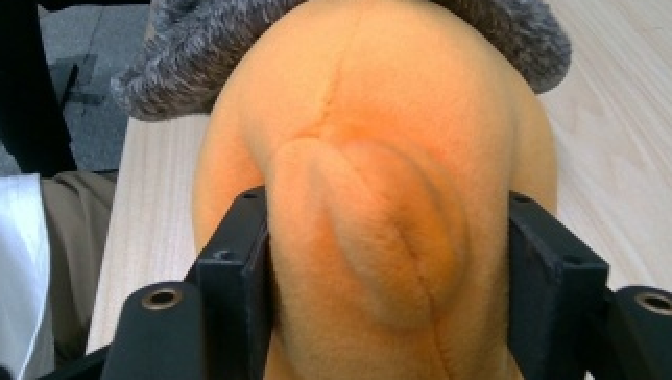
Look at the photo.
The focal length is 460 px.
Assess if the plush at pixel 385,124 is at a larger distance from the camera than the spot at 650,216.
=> no
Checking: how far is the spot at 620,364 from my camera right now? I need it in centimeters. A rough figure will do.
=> 6 centimeters
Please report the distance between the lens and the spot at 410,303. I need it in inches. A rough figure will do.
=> 3 inches
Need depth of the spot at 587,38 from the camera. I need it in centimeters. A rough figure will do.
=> 29 centimeters
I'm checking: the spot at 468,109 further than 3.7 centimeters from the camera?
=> yes
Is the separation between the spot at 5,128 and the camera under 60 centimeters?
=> yes
